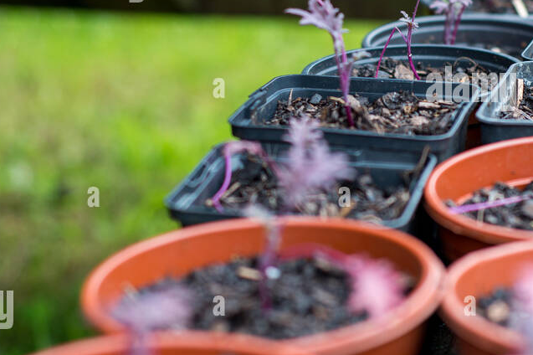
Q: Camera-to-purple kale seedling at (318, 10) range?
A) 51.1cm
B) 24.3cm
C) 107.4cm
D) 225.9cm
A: A)
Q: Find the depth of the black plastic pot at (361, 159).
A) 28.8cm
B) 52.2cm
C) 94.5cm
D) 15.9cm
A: B)
